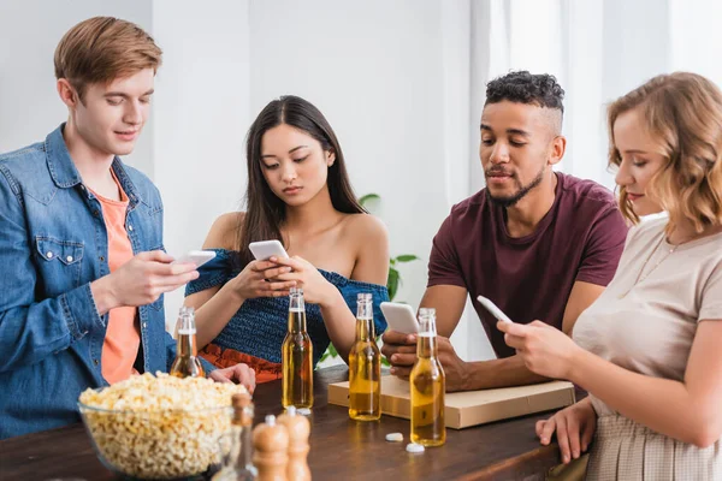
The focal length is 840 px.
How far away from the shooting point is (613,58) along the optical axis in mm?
3654

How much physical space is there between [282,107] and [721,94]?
1445 millimetres

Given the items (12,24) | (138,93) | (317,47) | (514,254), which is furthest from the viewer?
(317,47)

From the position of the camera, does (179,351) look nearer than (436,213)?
Yes

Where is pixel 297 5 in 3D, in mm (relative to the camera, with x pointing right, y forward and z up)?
(-376, 4984, 1402)

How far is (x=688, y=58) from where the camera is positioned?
3377 mm

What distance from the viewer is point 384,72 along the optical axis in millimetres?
4688

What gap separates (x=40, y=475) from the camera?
146cm

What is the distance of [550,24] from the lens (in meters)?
3.92

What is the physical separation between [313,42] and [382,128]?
0.70 metres

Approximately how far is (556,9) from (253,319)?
2.21m

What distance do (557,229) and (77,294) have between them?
1.36 m

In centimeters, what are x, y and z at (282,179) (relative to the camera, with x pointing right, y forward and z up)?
(-25, 263, 19)

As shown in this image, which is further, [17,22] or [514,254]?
[17,22]

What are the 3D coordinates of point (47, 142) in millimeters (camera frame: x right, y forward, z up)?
(-771, 2059, 241)

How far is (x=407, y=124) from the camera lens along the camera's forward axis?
4.61 meters

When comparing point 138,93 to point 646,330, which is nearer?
point 646,330

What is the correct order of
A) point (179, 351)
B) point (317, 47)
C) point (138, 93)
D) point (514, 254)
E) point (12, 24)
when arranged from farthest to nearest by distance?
1. point (317, 47)
2. point (12, 24)
3. point (514, 254)
4. point (138, 93)
5. point (179, 351)

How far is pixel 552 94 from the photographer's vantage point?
2.53 meters

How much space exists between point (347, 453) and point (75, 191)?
96 cm

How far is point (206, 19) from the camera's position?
4.71 metres

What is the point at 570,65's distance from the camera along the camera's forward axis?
379cm

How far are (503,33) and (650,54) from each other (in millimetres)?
827
